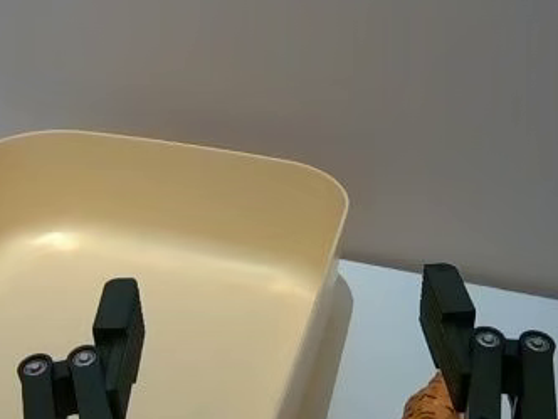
the surface at x=163, y=222 depth from viewpoint = 18.0 inches.
distance the surface at x=531, y=229 to the surface at x=489, y=110 = 3.3 inches.
more remote of the surface at x=27, y=120 and the surface at x=256, y=360 = The surface at x=27, y=120.
depth of the surface at x=489, y=110 = 15.2 inches.
the surface at x=531, y=270 observed depth = 17.1 inches.
